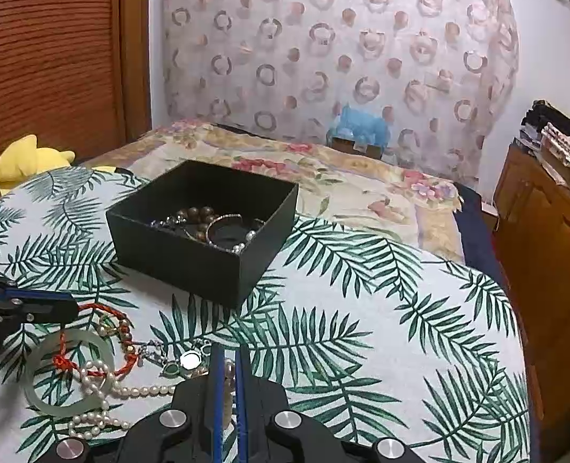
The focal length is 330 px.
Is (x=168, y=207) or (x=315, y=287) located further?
(x=168, y=207)

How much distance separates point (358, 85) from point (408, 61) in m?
0.364

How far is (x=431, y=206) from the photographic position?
1.166m

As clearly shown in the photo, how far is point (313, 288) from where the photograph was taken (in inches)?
11.06

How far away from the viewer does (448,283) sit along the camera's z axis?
12.19 inches

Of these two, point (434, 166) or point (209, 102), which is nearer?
point (434, 166)

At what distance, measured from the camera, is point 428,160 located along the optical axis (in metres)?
1.926

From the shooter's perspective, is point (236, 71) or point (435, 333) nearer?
point (435, 333)

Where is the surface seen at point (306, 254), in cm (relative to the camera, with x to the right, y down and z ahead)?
(2.1, 2.2, 31.9)

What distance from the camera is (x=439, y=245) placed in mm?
935

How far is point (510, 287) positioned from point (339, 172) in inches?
45.47

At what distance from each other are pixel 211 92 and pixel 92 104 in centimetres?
115.1

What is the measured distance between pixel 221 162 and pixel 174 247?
1071mm

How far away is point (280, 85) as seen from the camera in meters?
1.993

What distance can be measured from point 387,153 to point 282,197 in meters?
1.866

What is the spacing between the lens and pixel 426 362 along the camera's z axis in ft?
0.740

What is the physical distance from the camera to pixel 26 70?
733 mm

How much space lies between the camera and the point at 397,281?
302 millimetres

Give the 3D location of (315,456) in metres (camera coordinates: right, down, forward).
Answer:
(0.009, 0.050, 0.062)

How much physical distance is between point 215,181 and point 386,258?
195mm

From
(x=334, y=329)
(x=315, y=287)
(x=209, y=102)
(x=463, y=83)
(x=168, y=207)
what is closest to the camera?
(x=334, y=329)

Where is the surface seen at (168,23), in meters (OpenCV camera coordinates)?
(-0.735, -1.519, 1.897)

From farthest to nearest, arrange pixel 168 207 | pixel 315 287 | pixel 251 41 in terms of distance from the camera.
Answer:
pixel 251 41, pixel 168 207, pixel 315 287
